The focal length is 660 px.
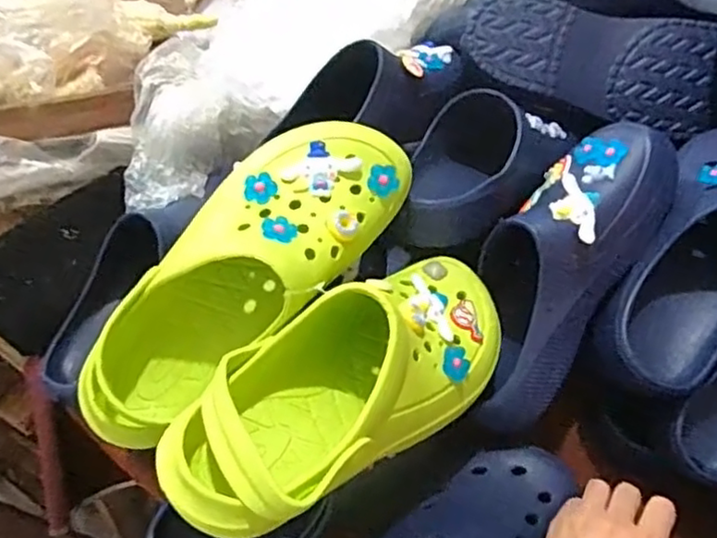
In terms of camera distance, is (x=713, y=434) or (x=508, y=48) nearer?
(x=713, y=434)

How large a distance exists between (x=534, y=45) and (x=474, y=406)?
353mm

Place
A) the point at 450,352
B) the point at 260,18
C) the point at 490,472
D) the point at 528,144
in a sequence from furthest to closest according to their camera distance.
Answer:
the point at 260,18
the point at 528,144
the point at 490,472
the point at 450,352

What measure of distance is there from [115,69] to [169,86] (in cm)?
19.8

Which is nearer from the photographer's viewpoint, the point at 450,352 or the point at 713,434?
the point at 450,352

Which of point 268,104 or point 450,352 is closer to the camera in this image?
point 450,352

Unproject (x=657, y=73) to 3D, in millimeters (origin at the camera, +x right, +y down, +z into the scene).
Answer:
(291, -190, 639)

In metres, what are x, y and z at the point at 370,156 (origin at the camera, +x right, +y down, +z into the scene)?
(0.010, -0.086, 0.501)

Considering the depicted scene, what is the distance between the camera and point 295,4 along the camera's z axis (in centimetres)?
68.7

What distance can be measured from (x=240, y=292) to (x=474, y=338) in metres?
0.182

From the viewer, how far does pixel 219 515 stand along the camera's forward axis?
365mm

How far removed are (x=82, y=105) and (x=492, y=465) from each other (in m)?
0.551

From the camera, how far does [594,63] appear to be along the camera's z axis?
2.083 feet

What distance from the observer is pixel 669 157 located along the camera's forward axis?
54.1 centimetres

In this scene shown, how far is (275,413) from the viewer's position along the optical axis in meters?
0.447

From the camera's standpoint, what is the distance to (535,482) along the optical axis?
0.515 metres

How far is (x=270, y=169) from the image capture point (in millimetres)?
497

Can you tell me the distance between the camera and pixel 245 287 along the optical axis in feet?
1.672

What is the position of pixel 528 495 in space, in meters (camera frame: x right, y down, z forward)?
(0.132, 0.175, 0.508)

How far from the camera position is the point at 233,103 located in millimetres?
666

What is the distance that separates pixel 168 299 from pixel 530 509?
0.318 m

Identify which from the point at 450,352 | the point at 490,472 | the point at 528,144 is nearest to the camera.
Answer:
the point at 450,352

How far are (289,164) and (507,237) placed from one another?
0.219 m
